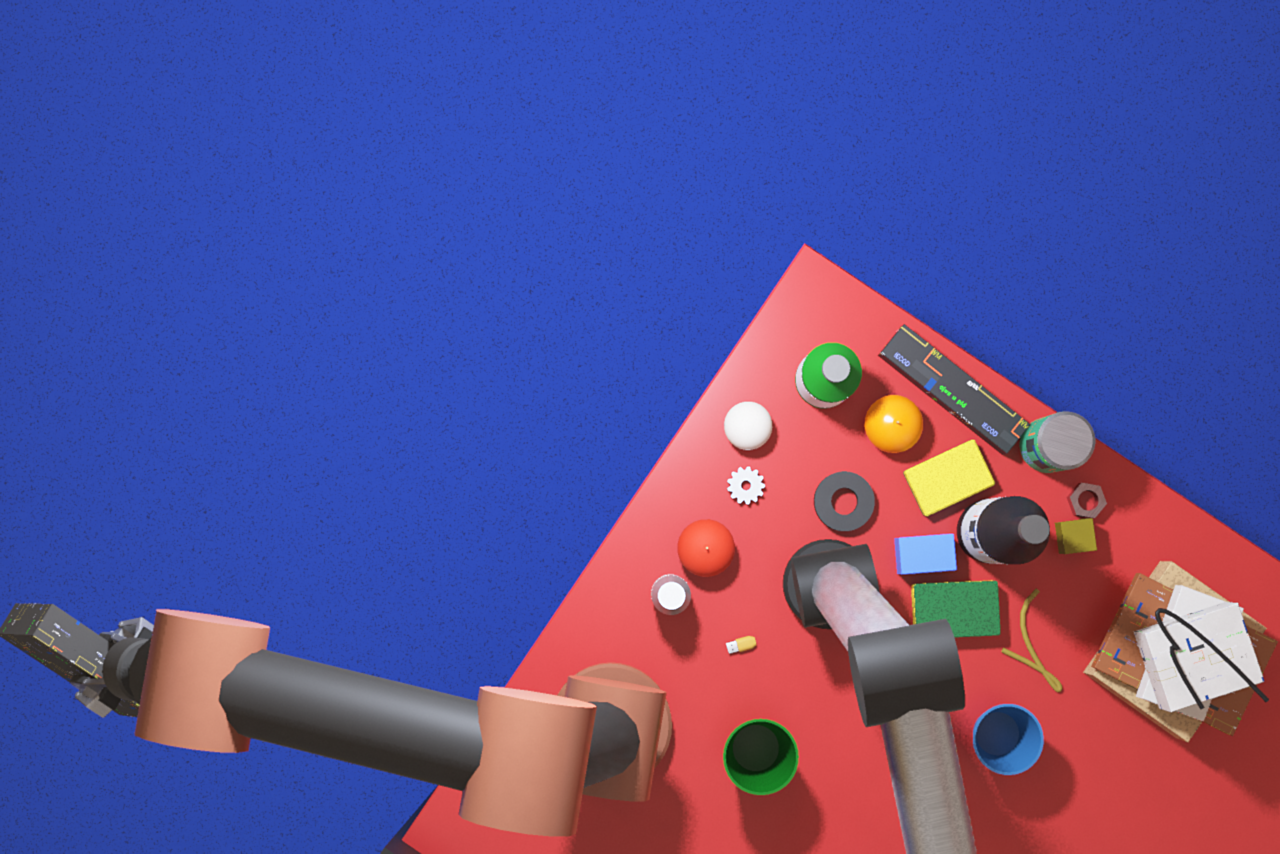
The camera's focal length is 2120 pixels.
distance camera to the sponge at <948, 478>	8.2 feet
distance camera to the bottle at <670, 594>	7.9 feet
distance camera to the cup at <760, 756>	8.2 feet
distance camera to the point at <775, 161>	10.6 feet
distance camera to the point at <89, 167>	10.6 feet
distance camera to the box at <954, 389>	8.2 feet
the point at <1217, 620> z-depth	7.7 feet
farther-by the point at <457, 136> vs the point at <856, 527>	2.3 feet
